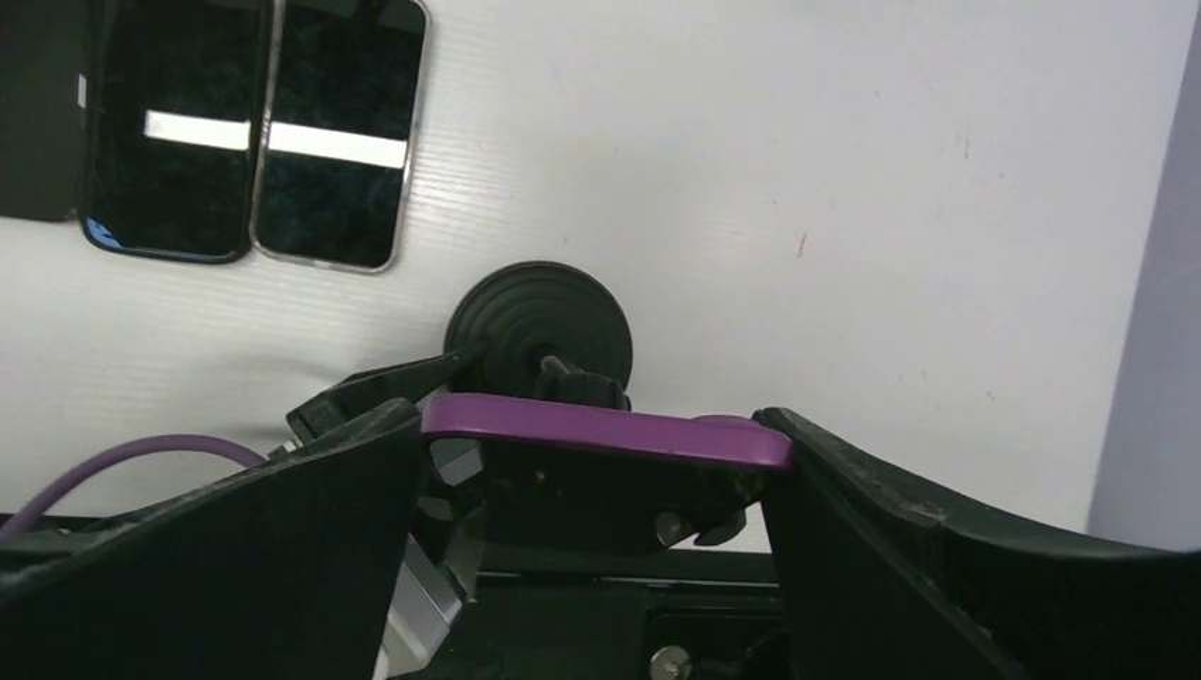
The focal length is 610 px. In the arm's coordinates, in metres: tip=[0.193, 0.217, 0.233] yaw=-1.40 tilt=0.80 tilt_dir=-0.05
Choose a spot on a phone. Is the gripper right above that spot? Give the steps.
Phone: pixel (343, 78)
Where the gripper would land: (585, 412)
Error right in the picture: about -0.087 m
Error up in the picture: about 0.137 m
Picture right, in the arm's axes = (cos(yaw), sin(yaw)) = (cos(-1.40), sin(-1.40)) = (0.170, -0.985)
Picture up, in the arm's axes = (-sin(yaw), cos(yaw)) = (0.985, 0.170)
Move = error right * picture right + error up * picture up = -0.087 * (0.170, -0.985) + 0.137 * (0.985, 0.170) = (0.120, 0.109) m
New position = tip + move = (0.193, 0.217) + (0.120, 0.109) = (0.313, 0.326) m
Length of the move = sqrt(0.120^2 + 0.109^2) = 0.162 m
Lined up (within 0.02 m)? 0.162 >= 0.02, so no
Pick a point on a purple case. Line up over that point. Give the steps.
Purple case: pixel (723, 439)
Where the gripper would land: (585, 412)
Error right in the picture: about 0.014 m
Error up in the picture: about 0.005 m, after correcting for the viewing angle (in raw pixels, the point is below the landing spot)
Picture right, in the arm's axes = (cos(yaw), sin(yaw)) = (cos(-1.40), sin(-1.40)) = (0.170, -0.985)
Picture up, in the arm's axes = (-sin(yaw), cos(yaw)) = (0.985, 0.170)
Move = error right * picture right + error up * picture up = 0.014 * (0.170, -0.985) + 0.005 * (0.985, 0.170) = (0.007, -0.013) m
New position = tip + move = (0.193, 0.217) + (0.007, -0.013) = (0.200, 0.204) m
Length of the move = sqrt(0.007^2 + (-0.013)^2) = 0.015 m
Lined up already (within 0.02 m)? 0.015 < 0.02, so yes
